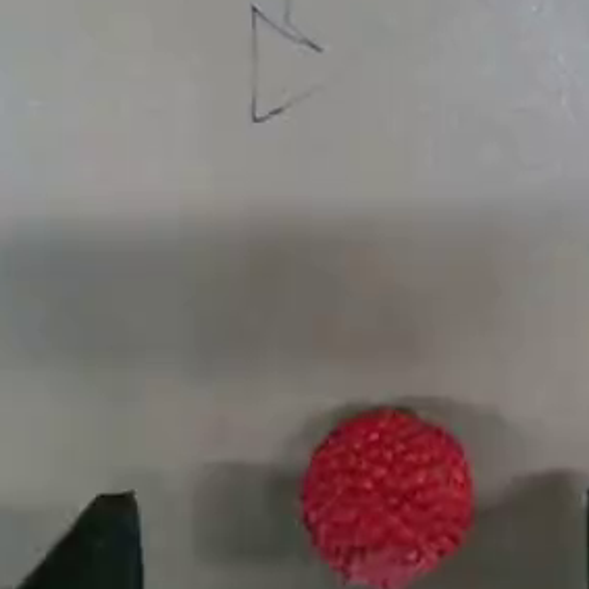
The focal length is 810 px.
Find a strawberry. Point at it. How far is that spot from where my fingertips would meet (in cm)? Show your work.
Where the fingertips would meet: pixel (370, 500), depth ~ 15.6 cm
Strawberry: pixel (388, 496), depth ~ 14.2 cm
Forward = object depth - fingertip depth = 14.2 - 15.6 = -1.4 cm
Right of the fingertips ~ 0.4 cm
Down from the fingertips ~ -0.6 cm
Total distance = sqrt(forward**2 + right**2 + down**2) = sqrt((-1.4)**2 + 0.4**2 + (-0.6)**2) = 1.6 cm
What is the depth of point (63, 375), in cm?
16.1
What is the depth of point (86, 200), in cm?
15.9
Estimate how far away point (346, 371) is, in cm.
15.9
